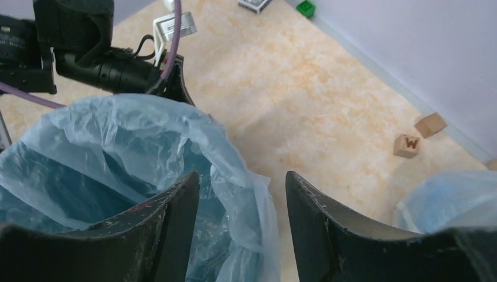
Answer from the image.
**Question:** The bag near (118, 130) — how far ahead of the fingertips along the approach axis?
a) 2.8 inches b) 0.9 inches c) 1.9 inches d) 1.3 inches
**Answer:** a

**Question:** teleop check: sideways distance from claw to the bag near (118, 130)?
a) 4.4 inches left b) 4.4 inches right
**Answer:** a

